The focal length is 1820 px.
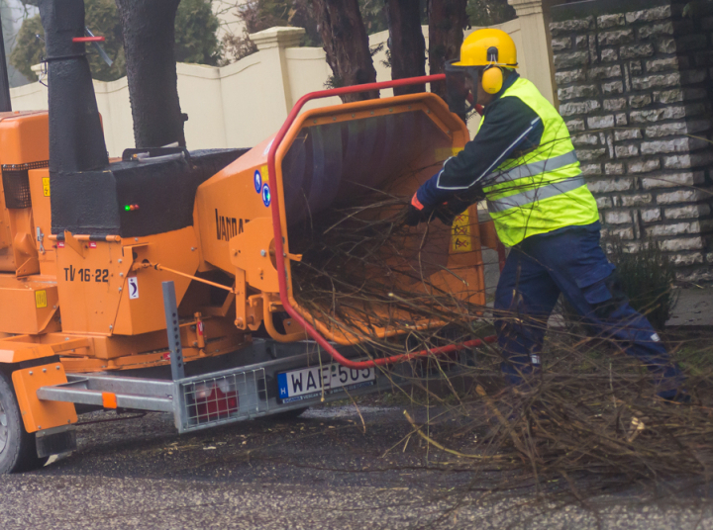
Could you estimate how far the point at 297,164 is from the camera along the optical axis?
8.63 meters

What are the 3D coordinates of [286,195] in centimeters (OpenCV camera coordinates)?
(-34, -34, 878)

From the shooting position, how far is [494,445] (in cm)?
708

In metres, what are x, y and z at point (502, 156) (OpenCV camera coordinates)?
(0.64, -0.47, 7.95)

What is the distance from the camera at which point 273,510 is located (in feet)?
24.0

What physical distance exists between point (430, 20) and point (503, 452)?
628 cm

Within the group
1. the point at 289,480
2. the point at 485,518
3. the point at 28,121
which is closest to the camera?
the point at 485,518

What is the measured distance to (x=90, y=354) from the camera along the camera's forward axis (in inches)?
376

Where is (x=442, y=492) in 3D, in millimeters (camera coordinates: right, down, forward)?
(333, 886, 7055)

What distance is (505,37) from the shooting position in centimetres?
847

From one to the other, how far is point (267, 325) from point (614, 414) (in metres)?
2.10

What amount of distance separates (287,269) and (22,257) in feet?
9.99

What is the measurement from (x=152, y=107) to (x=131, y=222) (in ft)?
19.9

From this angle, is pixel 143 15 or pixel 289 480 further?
pixel 143 15

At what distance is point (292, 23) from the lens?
121ft

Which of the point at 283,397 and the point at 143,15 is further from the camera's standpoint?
the point at 143,15

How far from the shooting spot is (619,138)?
48.6 ft

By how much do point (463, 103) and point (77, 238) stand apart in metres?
2.14

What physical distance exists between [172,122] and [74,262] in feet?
18.7

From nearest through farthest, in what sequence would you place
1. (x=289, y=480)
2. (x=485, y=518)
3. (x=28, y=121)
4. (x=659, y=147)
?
(x=485, y=518), (x=289, y=480), (x=28, y=121), (x=659, y=147)

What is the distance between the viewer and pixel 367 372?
9109 mm

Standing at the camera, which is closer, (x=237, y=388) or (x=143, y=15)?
(x=237, y=388)

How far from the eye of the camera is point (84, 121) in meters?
9.67
